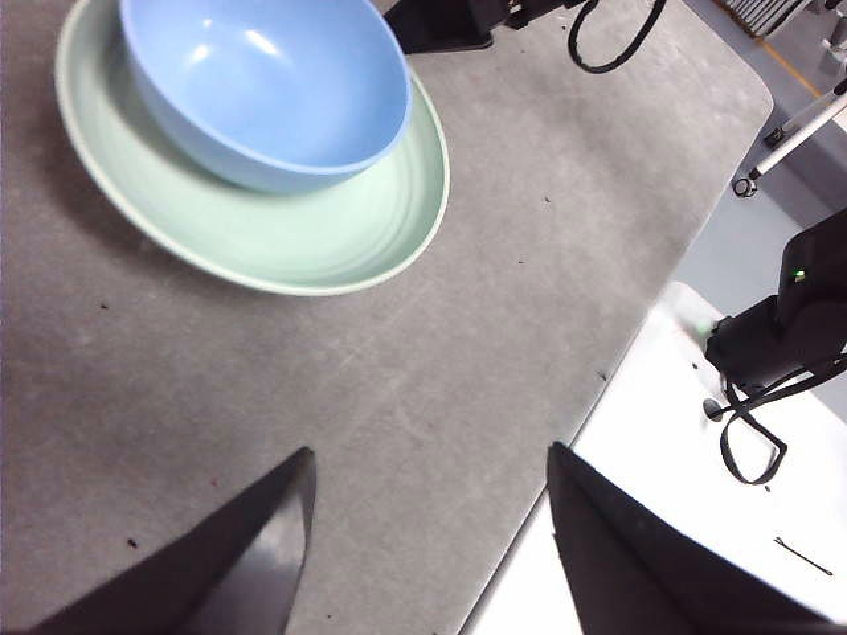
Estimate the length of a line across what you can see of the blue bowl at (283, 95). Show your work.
Real span ≈ 15.2 cm
Edges: (142, 95), (409, 95)
Span in pixels = 409 − 142 = 267 px
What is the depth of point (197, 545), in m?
0.08
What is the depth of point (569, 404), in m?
0.42
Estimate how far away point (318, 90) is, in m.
0.39
